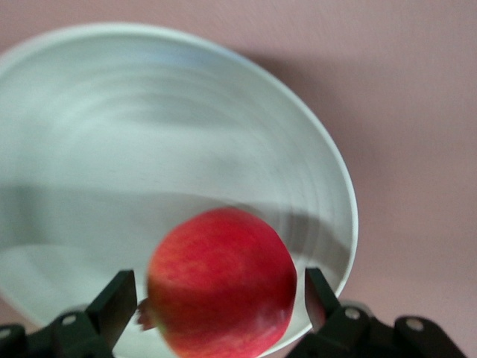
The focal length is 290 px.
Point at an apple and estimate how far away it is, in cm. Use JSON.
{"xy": [222, 283], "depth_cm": 12.5}
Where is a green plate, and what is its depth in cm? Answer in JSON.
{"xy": [89, 133], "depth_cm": 16.3}
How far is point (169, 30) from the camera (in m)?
0.143
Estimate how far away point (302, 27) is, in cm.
14.0
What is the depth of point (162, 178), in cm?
17.3
